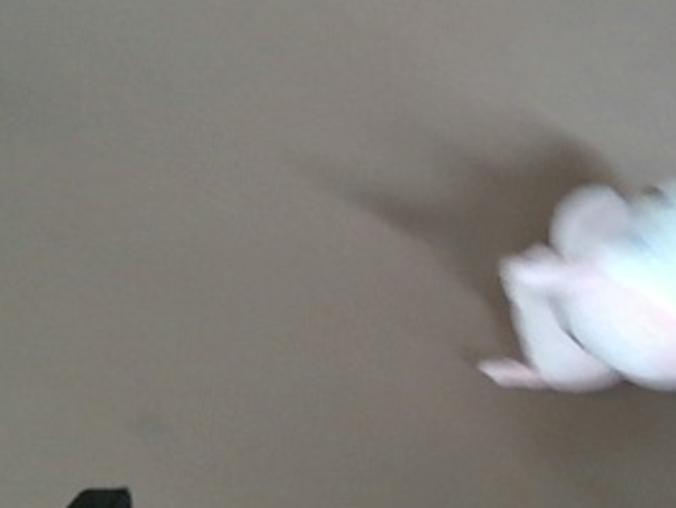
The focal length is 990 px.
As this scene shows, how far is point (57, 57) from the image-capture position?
1.965 feet

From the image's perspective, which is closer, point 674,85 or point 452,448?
point 674,85

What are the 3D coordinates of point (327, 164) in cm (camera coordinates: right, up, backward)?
(-0.5, 5.6, -61.5)

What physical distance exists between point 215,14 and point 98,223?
144mm

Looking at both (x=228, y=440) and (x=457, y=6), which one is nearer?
(x=457, y=6)

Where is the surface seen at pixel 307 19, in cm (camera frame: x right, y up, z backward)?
(-1.8, 14.1, -59.5)

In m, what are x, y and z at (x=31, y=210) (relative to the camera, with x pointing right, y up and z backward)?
(-0.179, 0.027, -0.619)

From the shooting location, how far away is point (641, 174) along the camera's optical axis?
62.0cm

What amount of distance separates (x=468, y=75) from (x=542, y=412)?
0.229 metres

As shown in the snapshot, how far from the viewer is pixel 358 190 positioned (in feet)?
2.032

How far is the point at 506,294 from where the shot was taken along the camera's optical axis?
2.086 feet

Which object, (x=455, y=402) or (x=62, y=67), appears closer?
(x=62, y=67)

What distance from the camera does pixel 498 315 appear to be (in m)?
0.639

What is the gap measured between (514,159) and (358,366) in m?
0.165

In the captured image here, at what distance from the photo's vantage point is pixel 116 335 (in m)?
0.637

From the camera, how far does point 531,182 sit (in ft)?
2.033

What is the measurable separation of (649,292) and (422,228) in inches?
7.43

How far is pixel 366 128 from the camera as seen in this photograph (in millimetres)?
611

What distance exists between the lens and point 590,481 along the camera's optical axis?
0.667 metres

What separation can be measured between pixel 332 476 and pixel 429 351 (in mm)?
103

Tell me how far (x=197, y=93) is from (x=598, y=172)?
0.254 metres
